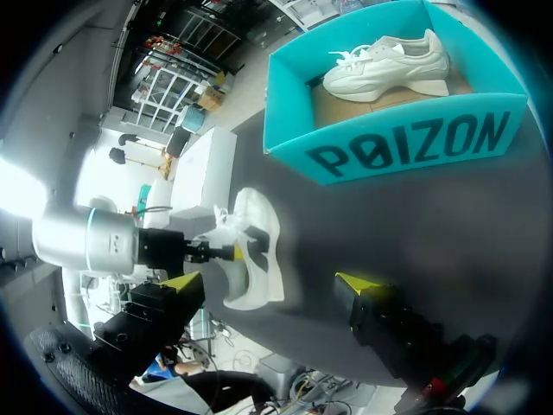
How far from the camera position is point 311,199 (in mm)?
365

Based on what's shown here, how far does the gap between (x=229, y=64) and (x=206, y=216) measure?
435.8 cm

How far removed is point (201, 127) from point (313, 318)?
3.807 metres

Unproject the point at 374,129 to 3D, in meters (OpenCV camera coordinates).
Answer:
(0.113, -0.087, 0.163)

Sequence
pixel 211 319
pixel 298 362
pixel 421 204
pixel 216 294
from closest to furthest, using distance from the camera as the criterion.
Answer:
1. pixel 421 204
2. pixel 298 362
3. pixel 216 294
4. pixel 211 319

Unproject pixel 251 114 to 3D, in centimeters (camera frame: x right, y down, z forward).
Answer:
(-23.3, -114.6, 201.4)

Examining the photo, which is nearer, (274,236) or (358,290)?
(358,290)

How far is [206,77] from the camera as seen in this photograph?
2500 mm

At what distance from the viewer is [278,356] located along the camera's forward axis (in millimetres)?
956

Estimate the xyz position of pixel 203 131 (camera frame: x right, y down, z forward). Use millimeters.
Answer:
(-1290, -1464, 3106)

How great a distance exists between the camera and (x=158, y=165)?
12.934ft

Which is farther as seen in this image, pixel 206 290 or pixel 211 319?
pixel 211 319

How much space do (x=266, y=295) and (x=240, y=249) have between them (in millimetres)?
114

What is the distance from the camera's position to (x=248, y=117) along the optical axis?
2.057m

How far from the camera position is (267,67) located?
205.0 cm

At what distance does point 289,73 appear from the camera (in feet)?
1.114

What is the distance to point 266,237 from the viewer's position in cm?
39.1

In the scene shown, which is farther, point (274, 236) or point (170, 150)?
point (170, 150)

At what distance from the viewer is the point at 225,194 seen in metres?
0.573

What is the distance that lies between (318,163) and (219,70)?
3.648 m

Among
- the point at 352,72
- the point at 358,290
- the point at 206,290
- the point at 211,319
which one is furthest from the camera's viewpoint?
the point at 211,319

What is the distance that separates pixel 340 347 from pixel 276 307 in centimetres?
17.3

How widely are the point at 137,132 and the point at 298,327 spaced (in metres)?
5.184
